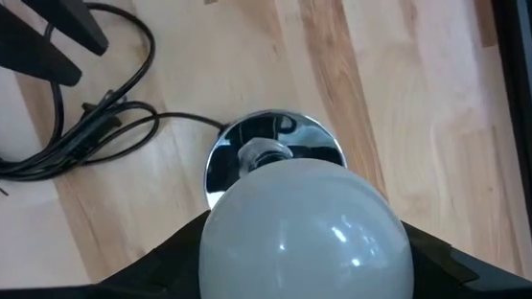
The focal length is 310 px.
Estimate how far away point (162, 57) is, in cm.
21.4
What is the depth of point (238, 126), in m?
0.202
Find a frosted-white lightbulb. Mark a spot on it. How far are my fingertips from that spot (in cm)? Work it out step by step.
Where the fingertips would meet: pixel (301, 224), depth ≈ 10.9 cm
Frosted-white lightbulb: pixel (306, 253), depth ≈ 7.0 cm
Forward = object depth − fingertip depth = 7.0 − 10.9 = -3.9 cm
Right of the fingertips ≈ -0.3 cm
Down from the fingertips ≈ 0.0 cm
Straight-line distance = √(forward² + right² + down²) = √((-3.9)² + (-0.3)² + 0.0²) = 3.9 cm
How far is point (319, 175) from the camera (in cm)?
7.8
